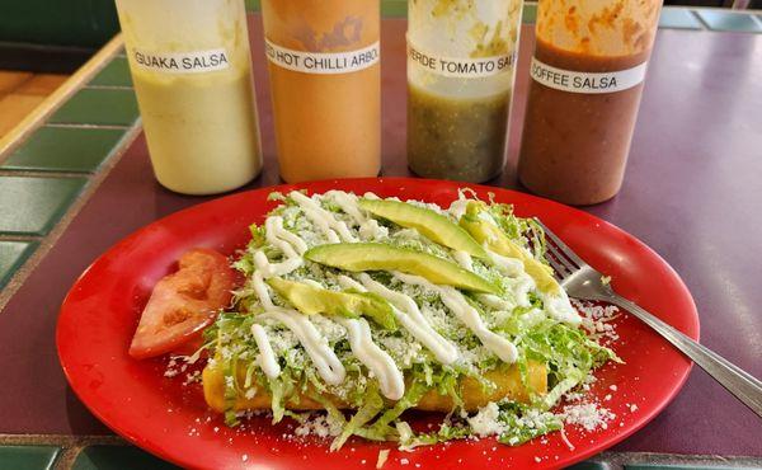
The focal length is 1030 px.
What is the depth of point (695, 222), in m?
0.595
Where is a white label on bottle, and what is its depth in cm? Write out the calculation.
Location: (587, 79)
Endpoints: (532, 76), (641, 80)
Size in pixels = √((641 − 532)² + (80 − 76)²) = 109 px
Physical size ≈ 5.8 cm
Distance from the camera = focal length × physical size / size in pixels = 1030 × 5.8 / 109 = 54.8 cm
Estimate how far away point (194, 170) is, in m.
0.594
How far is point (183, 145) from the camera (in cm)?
58.4
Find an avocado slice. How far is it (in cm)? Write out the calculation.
Location: (396, 263)
Endpoints: (307, 250), (495, 286)
Size in pixels = √((495 − 307)² + (286 − 250)²) = 191 px
Physical size ≈ 8.7 cm
Distance from the camera = focal length × physical size / size in pixels = 1030 × 8.7 / 191 = 46.9 cm
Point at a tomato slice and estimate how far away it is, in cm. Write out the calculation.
Location: (184, 304)
Endpoints: (137, 358), (224, 257)
Size in pixels = √((224 − 137)² + (358 − 257)²) = 133 px
Physical size ≈ 6.4 cm
Distance from the camera = focal length × physical size / size in pixels = 1030 × 6.4 / 133 = 49.6 cm
